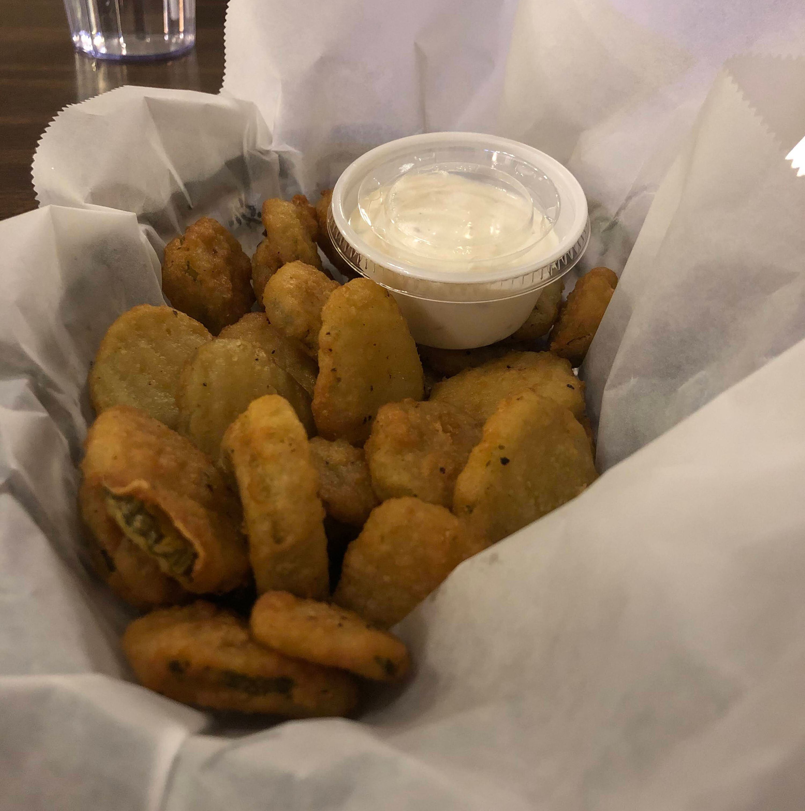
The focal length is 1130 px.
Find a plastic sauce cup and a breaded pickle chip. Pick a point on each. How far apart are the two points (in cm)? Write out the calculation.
Plastic sauce cup: pixel (458, 229), depth: about 29.8 cm
Breaded pickle chip: pixel (230, 667), depth: about 20.6 cm
Gap across the image: about 10.5 cm
Depth gap = 29.8 - 20.6 = 9.2 cm
Straight-line distance = sqrt(gap across the image^2 + depth gap^2) = sqrt(10.5^2 + 9.2^2) = 14.0 cm
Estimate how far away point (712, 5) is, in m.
0.281
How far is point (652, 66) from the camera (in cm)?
29.7
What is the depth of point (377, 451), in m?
0.249
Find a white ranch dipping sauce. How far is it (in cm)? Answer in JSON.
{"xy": [453, 223], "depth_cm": 30.0}
